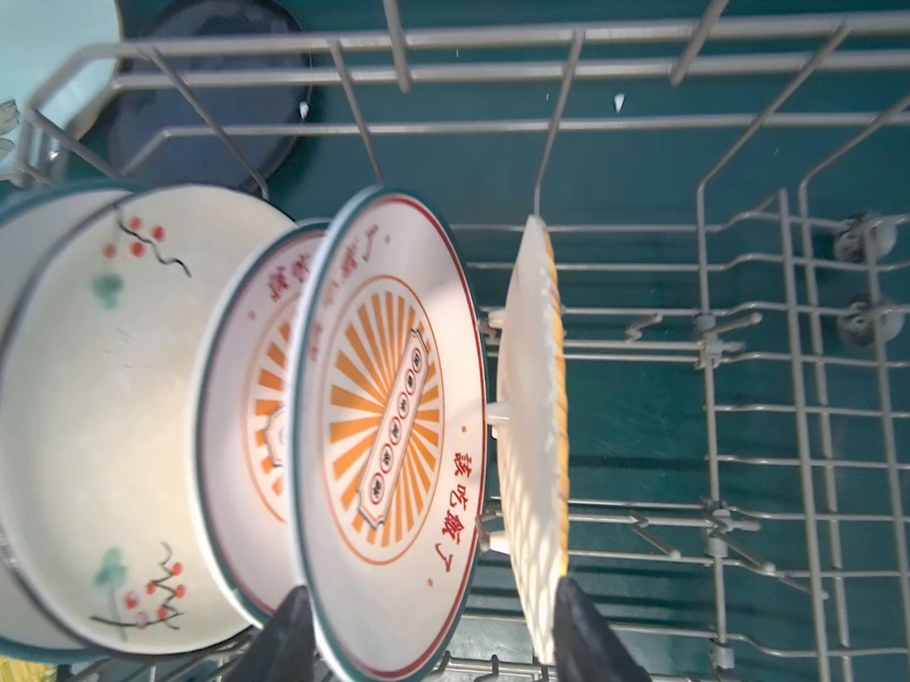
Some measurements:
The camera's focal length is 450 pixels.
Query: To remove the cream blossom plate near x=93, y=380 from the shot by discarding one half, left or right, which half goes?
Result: left
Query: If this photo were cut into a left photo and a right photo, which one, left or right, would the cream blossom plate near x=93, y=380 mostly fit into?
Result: left
